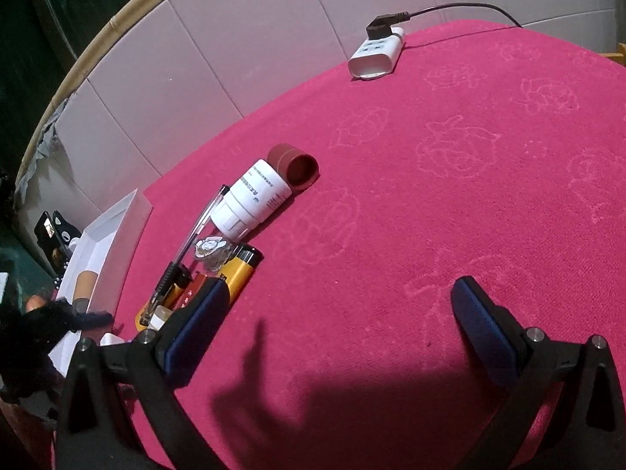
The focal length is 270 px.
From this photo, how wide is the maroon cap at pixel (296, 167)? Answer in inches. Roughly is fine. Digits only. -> 1
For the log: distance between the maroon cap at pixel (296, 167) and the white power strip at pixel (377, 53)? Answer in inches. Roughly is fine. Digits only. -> 7
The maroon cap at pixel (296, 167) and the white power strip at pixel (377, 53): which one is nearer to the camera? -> maroon cap
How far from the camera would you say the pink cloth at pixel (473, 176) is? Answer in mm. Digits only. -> 145
